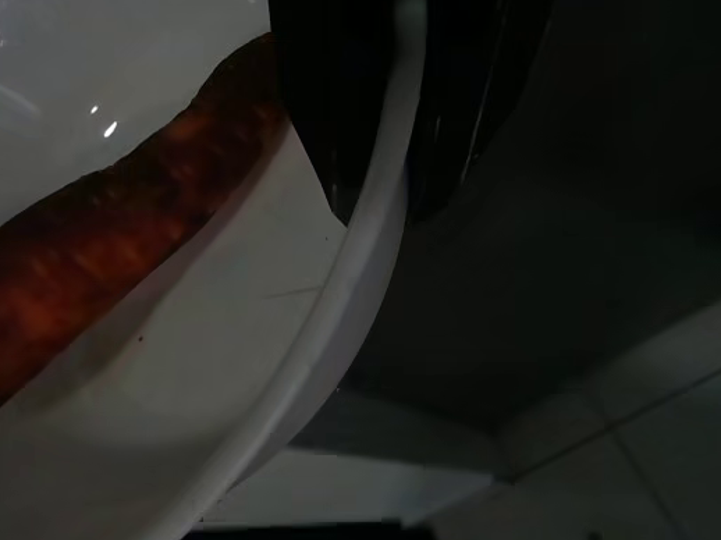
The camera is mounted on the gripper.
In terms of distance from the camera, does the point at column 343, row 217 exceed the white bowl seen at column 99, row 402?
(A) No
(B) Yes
(A)
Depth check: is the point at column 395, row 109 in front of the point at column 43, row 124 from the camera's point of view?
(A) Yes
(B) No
(A)
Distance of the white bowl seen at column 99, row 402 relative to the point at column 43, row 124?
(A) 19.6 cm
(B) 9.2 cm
(B)
